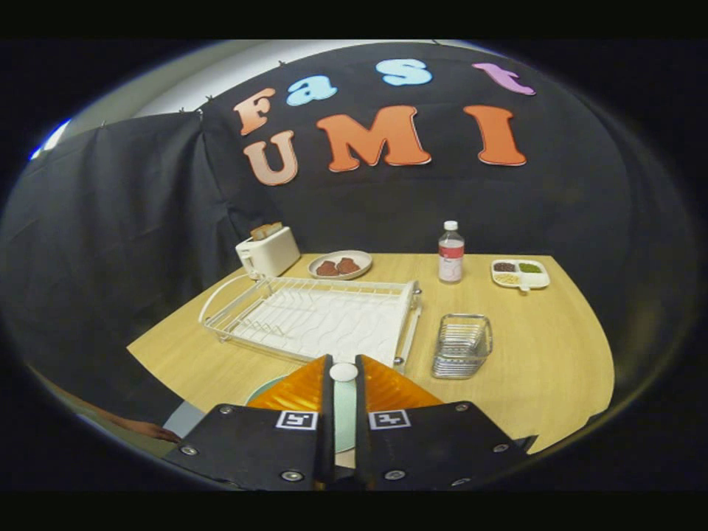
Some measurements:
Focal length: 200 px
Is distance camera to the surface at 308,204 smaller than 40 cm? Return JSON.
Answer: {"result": false}
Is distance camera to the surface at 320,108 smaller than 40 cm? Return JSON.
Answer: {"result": false}
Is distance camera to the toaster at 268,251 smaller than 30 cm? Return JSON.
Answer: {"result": false}
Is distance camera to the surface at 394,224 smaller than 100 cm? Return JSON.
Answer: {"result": true}
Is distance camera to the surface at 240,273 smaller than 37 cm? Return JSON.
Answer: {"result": false}
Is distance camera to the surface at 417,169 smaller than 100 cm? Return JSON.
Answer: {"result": true}
